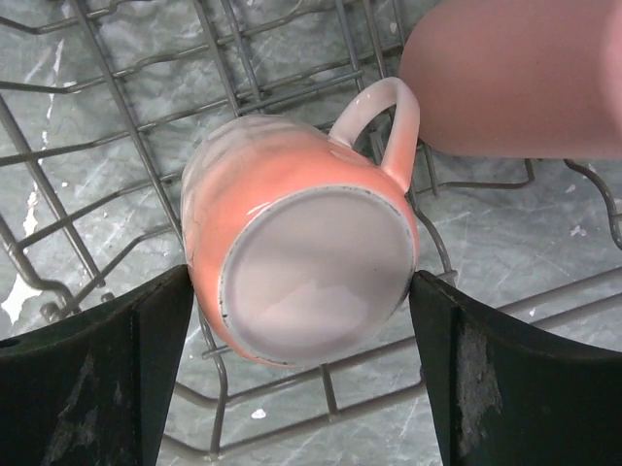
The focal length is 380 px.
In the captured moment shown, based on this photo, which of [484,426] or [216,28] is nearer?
[484,426]

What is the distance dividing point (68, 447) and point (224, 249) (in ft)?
0.179

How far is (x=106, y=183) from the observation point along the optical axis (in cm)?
21.9

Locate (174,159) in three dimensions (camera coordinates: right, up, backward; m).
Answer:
(-0.083, 0.041, -0.220)

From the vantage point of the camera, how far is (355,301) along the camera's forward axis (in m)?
0.127

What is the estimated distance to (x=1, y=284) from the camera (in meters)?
0.230

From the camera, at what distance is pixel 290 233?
110mm

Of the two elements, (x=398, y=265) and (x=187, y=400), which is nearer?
(x=398, y=265)

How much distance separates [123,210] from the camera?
0.225 m

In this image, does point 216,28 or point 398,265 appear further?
point 216,28

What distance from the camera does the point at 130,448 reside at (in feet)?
0.301

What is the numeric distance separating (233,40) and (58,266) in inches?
6.69

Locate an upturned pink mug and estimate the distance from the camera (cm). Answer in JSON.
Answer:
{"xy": [292, 223], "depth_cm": 10.9}

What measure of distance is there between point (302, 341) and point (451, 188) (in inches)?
6.40

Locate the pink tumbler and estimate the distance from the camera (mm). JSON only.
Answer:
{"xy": [515, 78], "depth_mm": 128}

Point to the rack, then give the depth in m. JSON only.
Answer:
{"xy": [126, 107], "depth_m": 0.208}

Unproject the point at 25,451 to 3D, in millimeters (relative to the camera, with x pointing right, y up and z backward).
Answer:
(-48, -36, -62)

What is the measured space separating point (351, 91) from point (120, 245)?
6.55 inches

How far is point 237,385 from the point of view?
0.273 metres

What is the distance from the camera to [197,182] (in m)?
0.133
